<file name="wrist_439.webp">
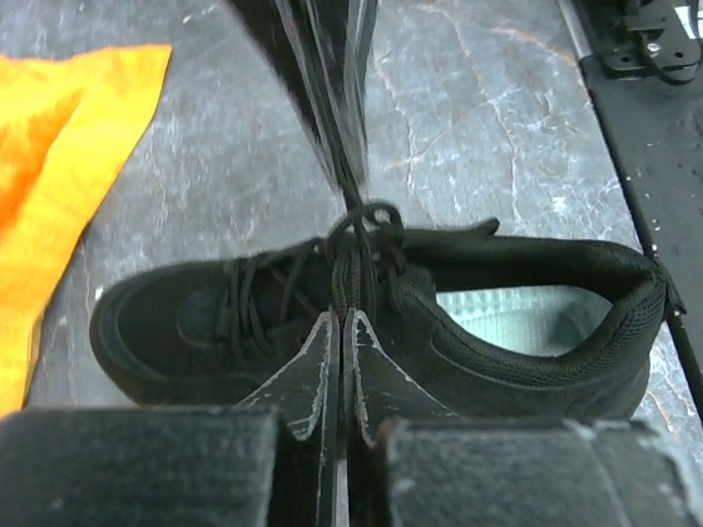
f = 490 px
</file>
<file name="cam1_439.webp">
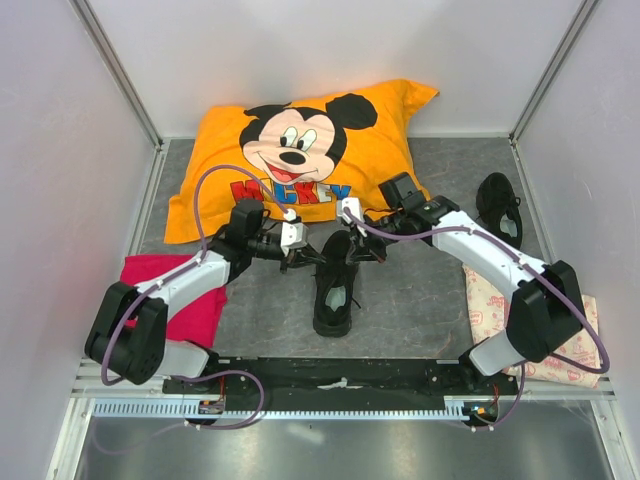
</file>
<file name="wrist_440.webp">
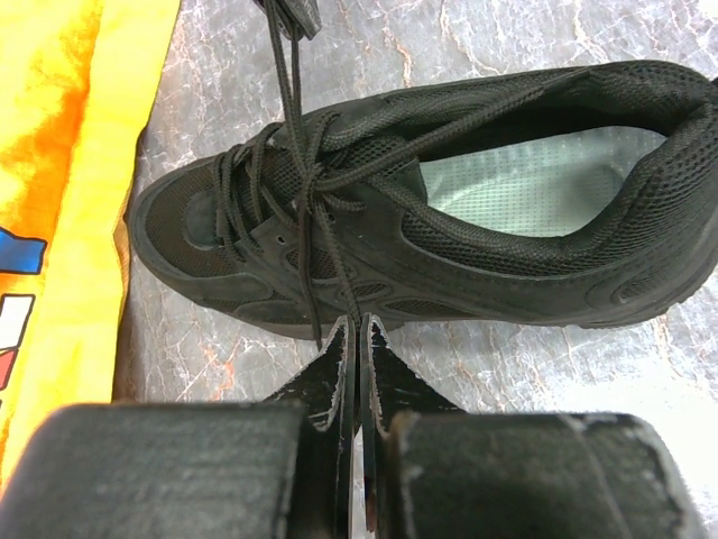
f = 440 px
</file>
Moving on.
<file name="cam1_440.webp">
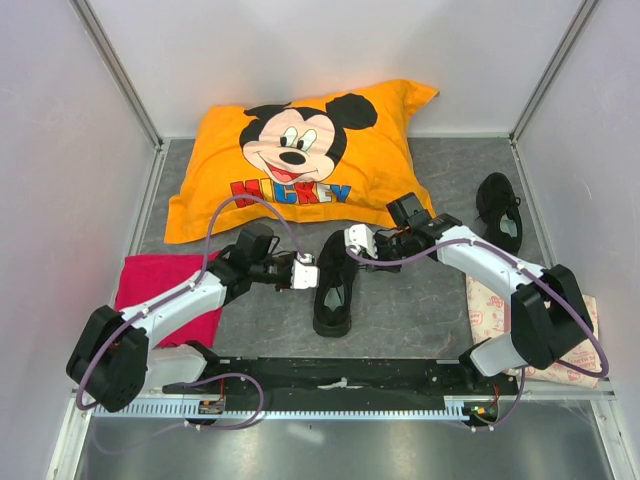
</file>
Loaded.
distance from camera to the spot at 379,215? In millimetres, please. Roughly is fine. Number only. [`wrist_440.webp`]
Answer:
144
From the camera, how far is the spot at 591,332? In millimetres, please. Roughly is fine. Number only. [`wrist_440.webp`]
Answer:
208
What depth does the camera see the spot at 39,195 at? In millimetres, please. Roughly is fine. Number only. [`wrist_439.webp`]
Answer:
324
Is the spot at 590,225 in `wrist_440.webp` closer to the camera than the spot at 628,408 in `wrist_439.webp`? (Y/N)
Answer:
Y
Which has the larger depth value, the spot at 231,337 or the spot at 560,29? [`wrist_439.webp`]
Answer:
spot at 560,29
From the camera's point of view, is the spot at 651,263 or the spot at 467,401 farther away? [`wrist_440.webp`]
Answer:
spot at 467,401
